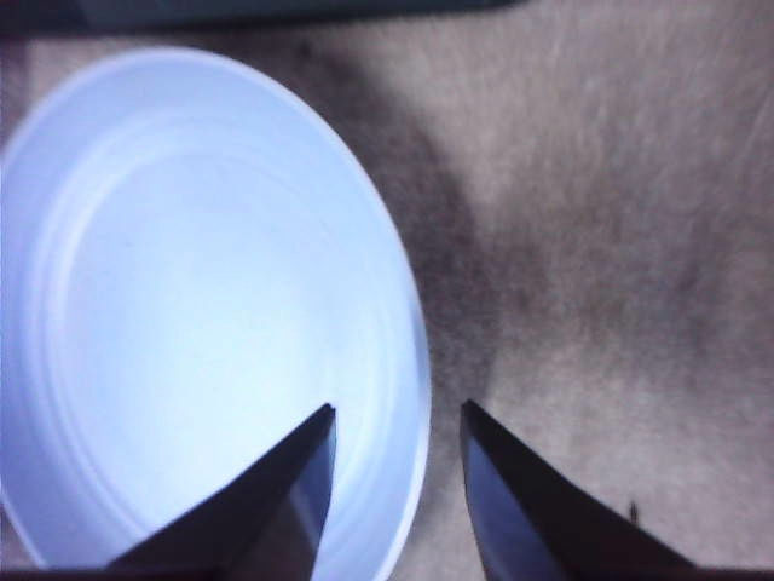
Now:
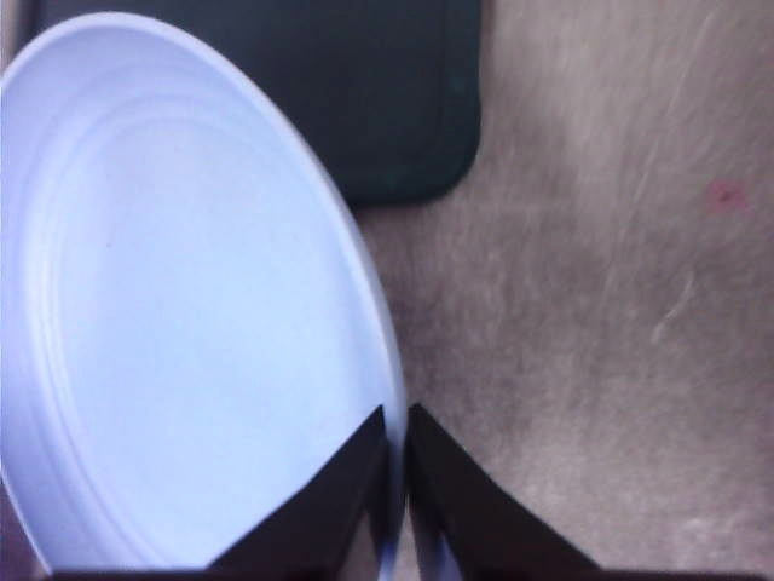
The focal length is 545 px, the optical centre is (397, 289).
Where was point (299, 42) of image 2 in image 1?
out of view
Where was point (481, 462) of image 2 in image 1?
[552, 351]
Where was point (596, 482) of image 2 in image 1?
[705, 381]
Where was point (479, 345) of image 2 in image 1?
[562, 205]
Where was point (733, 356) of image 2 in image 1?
out of view
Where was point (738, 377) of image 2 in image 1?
out of view
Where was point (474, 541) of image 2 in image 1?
on the gripper
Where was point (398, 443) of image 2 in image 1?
on the gripper
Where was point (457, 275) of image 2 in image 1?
[540, 110]
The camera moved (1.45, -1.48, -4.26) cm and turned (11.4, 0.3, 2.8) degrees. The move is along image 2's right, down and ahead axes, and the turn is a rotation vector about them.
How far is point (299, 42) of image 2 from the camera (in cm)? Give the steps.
Match in image 1: out of view, so can't triangulate
Depth ≈ 23.3 cm
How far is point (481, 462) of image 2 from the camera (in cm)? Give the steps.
Match in image 1: (552, 351)
Lens distortion: small
With the camera's turn undone = (552, 351) rotated by (-11.4, -0.3, -2.8) degrees = (561, 457)
Disparity in x = 561 − 481 = 80 px
Pixels from centre = 561 − 397 = 164 px
Depth = (focal length × move right − pixels from centre × move ahead) / disparity = (545 × 1.45 − 164 × (-4.26)) / 80 = (790.25 − (-698.64)) / 80 = 1488.89 / 80 = 18.6 cm
